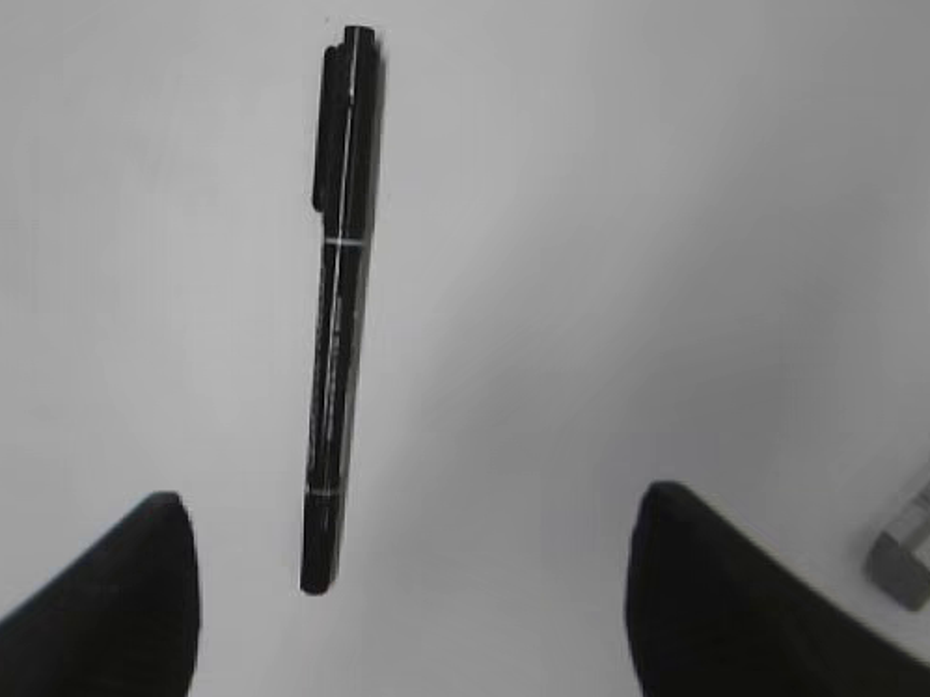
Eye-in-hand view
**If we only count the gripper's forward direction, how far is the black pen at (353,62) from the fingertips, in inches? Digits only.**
5

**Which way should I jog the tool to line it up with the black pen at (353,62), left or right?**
left

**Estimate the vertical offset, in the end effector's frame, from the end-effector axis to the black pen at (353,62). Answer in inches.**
2 up

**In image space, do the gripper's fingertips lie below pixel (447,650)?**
no

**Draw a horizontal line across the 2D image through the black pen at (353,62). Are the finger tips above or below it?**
below

